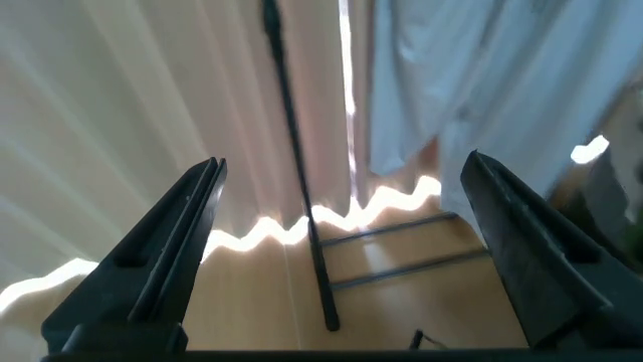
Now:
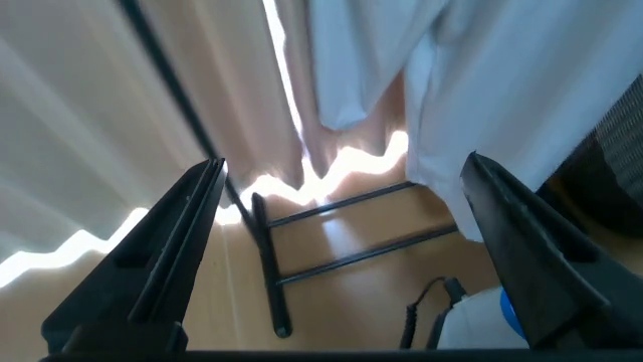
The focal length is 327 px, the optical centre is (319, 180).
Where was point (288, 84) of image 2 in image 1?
[352, 141]
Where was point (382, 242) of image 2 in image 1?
[411, 263]
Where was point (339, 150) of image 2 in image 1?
[377, 187]
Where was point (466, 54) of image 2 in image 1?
[478, 132]
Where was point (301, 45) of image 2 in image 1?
[365, 116]
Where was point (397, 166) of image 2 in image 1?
[425, 204]
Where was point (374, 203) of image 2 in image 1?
[404, 232]
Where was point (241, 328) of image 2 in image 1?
[299, 323]
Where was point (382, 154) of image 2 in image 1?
[411, 193]
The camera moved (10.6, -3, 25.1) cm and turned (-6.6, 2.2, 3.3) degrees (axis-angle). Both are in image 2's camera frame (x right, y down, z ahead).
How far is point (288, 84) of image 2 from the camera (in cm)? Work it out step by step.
Match in image 1: (352, 141)
Lens distortion: small
Without the rotation = (352, 141) rotated by (6.6, -2.2, -3.3) degrees = (336, 101)
Disparity in x = 336 − 288 = 48 px
Pixels from centre = 336 − 319 = 17 px
Depth = (focal length × move right − pixels from centre × move ahead) / disparity = (327 × 10.6 − 17 × 25.1) / 48 = (3466.2 − 426.7) / 48 = 3039.5 / 48 = 63.3 cm
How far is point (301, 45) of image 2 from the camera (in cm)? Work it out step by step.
Match in image 1: (365, 116)
Lens distortion: small
Without the rotation = (365, 116) rotated by (6.6, -2.2, -3.3) degrees = (348, 74)
Disparity in x = 348 − 301 = 47 px
Pixels from centre = 348 − 319 = 29 px
Depth = (focal length × move right − pixels from centre × move ahead) / disparity = (327 × 10.6 − 29 × 25.1) / 47 = (3466.2 − 727.9) / 47 = 2738.3 / 47 = 58.3 cm
